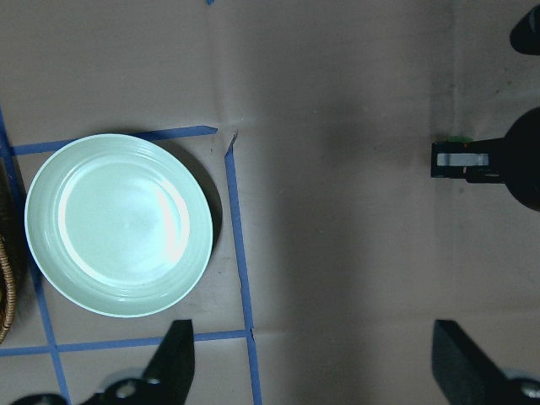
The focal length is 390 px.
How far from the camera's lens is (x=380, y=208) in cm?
42.4

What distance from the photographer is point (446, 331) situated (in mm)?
136

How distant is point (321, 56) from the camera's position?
1.295ft

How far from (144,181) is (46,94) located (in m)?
0.133

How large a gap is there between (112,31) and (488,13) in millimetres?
375

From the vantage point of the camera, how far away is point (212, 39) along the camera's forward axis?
15.45 inches

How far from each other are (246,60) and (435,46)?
19.0 cm

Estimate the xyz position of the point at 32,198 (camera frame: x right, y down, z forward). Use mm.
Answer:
(-248, -5, 403)

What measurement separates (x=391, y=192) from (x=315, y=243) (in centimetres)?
9.8

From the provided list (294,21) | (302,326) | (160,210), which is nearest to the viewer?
(294,21)

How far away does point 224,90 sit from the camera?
40.2 centimetres

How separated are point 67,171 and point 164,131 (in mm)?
110

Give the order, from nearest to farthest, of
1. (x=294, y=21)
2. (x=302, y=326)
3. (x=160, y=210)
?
(x=294, y=21)
(x=160, y=210)
(x=302, y=326)

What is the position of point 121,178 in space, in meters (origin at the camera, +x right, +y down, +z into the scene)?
(-0.160, -0.027, 0.417)

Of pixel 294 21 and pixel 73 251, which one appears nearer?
pixel 294 21

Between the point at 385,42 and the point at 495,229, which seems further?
the point at 495,229

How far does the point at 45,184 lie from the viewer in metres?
0.405

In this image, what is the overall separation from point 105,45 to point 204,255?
0.237 metres

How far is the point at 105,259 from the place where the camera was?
0.435 meters

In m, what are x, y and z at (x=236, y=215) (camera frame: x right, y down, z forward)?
(-0.039, 0.013, 0.427)

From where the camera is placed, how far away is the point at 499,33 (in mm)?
389

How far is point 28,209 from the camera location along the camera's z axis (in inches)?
15.85
